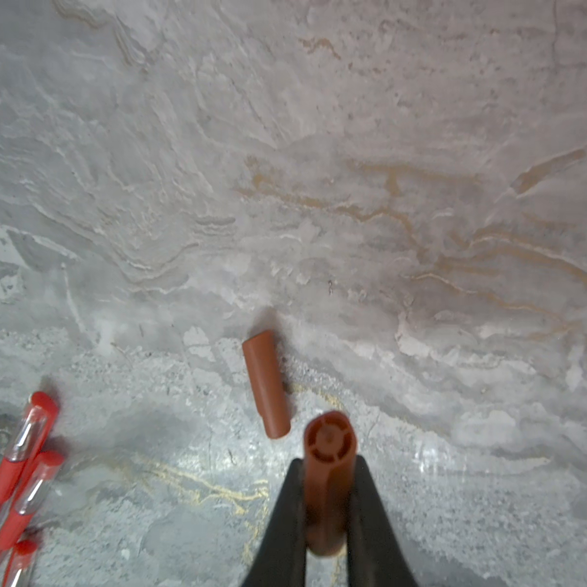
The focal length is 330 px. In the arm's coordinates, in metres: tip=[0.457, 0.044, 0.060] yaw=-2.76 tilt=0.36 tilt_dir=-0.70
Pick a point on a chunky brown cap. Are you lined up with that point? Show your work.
Chunky brown cap: at (328, 488)
Going straight down, the gripper lands at: (339, 399)
Offset right in the picture ≈ 0.006 m (measured in the arm's xy plane; from this camera angle, the point appears left of the landing spot)
Offset up in the picture ≈ 0.012 m (measured in the arm's xy plane; from this camera angle, the point appears below the landing spot)
Picture right, in the arm's axes = (cos(yaw), sin(yaw)) = (cos(-2.76), sin(-2.76)) = (-0.928, -0.372)
Picture up, in the arm's axes = (-sin(yaw), cos(yaw)) = (0.372, -0.928)
Move = offset right × picture right + offset up × picture up = 0.006 × (-0.928, -0.372) + 0.012 × (0.372, -0.928) = (-0.001, -0.013) m
New position = tip + move = (0.457, 0.044) + (-0.001, -0.013) = (0.456, 0.031) m
Distance to move = √((-0.001)² + (-0.013)²) = 0.013 m
Lined up (within 0.02 m)? 0.013 < 0.02, so yes
